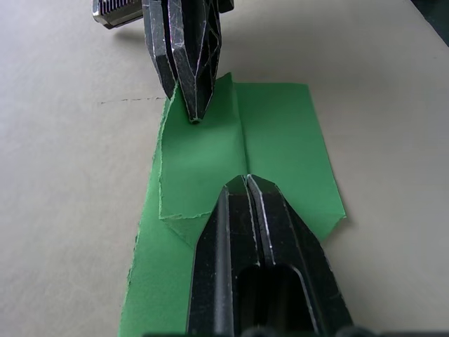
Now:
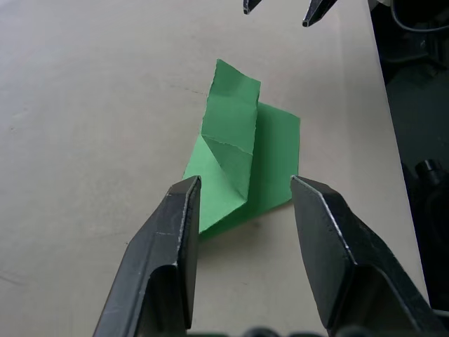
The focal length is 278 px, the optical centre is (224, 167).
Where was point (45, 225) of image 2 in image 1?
out of view
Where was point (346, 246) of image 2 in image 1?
on the gripper
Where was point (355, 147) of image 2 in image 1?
[409, 87]
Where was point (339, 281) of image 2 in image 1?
on the gripper
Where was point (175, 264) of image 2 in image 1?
on the gripper
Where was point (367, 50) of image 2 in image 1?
out of view
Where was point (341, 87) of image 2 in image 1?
[355, 13]
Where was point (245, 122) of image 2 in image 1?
moved
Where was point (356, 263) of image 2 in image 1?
on the gripper
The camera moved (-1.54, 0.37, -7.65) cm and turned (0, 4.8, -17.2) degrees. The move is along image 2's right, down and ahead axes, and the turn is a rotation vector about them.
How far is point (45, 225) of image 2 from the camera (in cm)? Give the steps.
Same point in image 1: out of view, so can't triangulate
Estimated depth ≈ 13.6 cm
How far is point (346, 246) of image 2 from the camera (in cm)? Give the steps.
Same point in image 1: it moves with the camera, so can't triangulate
Estimated depth ≈ 6.1 cm
